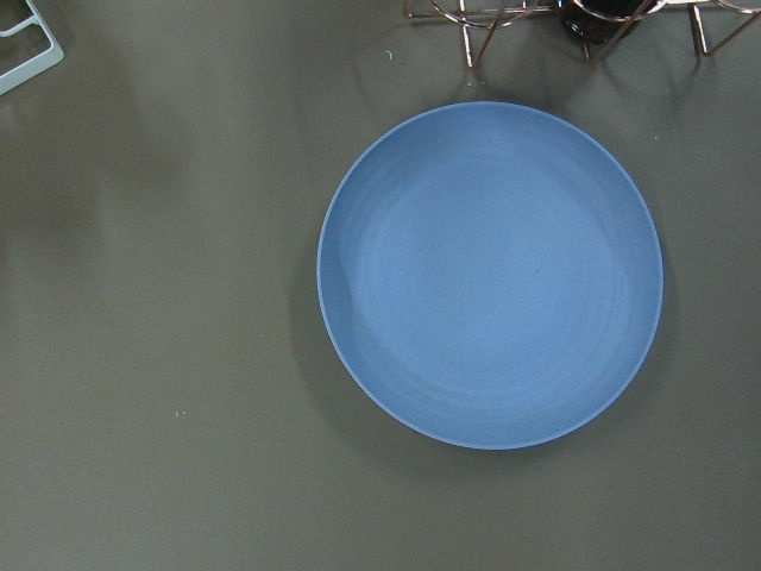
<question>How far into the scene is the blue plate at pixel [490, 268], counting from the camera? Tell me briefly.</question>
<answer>The depth is 15.0 in.</answer>
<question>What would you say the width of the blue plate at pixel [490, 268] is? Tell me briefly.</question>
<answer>Looks like 9.0 in.</answer>
